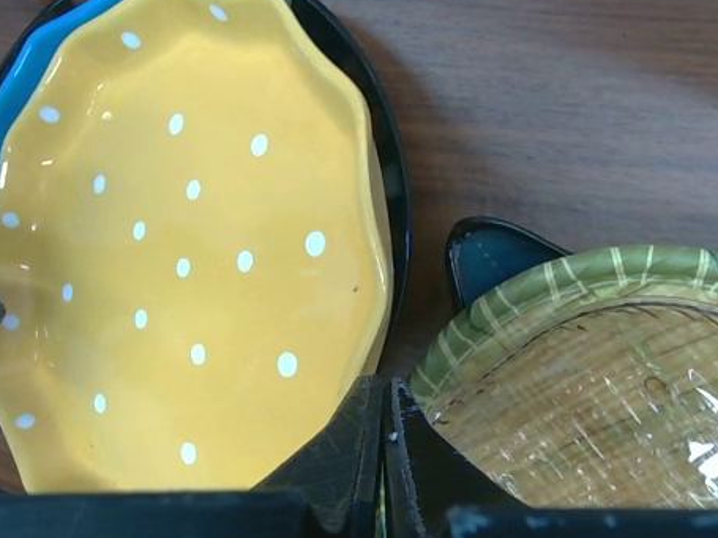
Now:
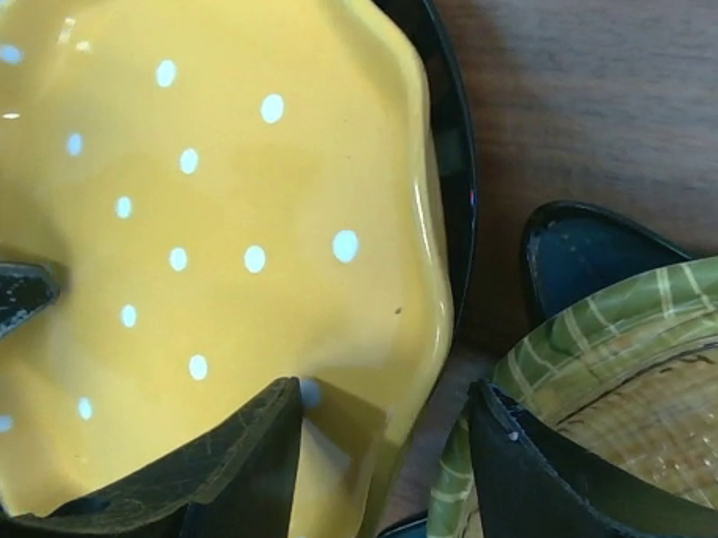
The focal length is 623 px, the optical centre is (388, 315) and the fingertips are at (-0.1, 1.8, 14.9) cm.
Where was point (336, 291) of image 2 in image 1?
[309, 278]
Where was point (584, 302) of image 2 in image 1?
[493, 291]
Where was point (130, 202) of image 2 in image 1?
[144, 226]
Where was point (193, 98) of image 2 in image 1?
[197, 141]
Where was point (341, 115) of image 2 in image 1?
[309, 151]
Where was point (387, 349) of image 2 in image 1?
[347, 320]
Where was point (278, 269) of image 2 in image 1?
[263, 266]
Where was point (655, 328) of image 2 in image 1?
[547, 309]
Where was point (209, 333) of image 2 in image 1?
[207, 325]
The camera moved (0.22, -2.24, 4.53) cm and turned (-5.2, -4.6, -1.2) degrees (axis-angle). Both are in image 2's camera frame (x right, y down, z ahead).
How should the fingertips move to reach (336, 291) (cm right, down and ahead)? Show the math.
Same point in image 1: (309, 278)
Lens distortion: small
Corrected for the turn = (309, 278) rotated by (5.2, 4.6, 1.2) degrees = (360, 220)
Parallax in y = 220 − 291 = -71 px
Pixels from centre = 220 − 315 = -95 px
Depth = (focal length × move down − pixels from centre × move ahead) / parallax = (623 × (-2.24) − (-95) × 4.53) / (-71) = (-1395.52 − (-430.35)) / (-71) = -965.17 / (-71) = 13.6 cm
Right of the camera = (x − centre x) × depth / focal length = (336 − 388) × 13.6 / 623 = -1.1 cm
Down from the camera = (y − centre y) × depth / focal length = (291 − 315) × 13.6 / 623 = -0.5 cm
From the fingertips = (right, down, depth) − fingertips = (-1.1, -0.5, 13.6) − (-0.1, 1.8, 14.9) = (-1.0, -2.3, -1.3) cm
Would closing now pinch that exact spot? no
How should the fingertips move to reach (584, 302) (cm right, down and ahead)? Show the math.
Same point in image 1: (493, 291)
Lens distortion: small
Corrected for the turn = (493, 291) rotated by (5.2, 4.6, 1.2) degrees = (547, 236)
Parallax in y = 236 − 302 = -66 px
Pixels from centre = 236 − 315 = -79 px
Depth = (focal length × move down − pixels from centre × move ahead) / parallax = (623 × (-2.24) − (-79) × 4.53) / (-66) = (-1395.52 − (-357.87)) / (-66) = -1037.65 / (-66) = 15.7 cm
Right of the camera = (x − centre x) × depth / focal length = (584 − 388) × 15.7 / 623 = 4.9 cm
Down from the camera = (y − centre y) × depth / focal length = (302 − 315) × 15.7 / 623 = -0.3 cm
From the fingertips = (right, down, depth) − fingertips = (4.9, -0.3, 15.7) − (-0.1, 1.8, 14.9) = (5.0, -2.1, 0.8) cm
Would closing now pinch that exact spot? no
